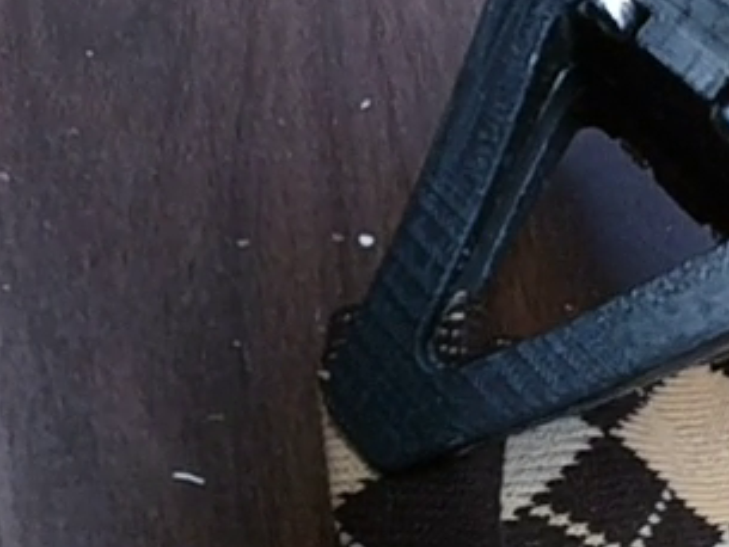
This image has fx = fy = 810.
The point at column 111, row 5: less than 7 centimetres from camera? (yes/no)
no
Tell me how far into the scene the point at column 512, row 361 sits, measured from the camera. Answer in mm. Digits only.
97
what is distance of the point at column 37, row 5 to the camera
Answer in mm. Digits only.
128
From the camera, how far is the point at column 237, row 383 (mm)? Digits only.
115
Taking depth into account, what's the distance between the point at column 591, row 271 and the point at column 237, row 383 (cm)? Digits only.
7.5
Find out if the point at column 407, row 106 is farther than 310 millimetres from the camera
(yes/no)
no
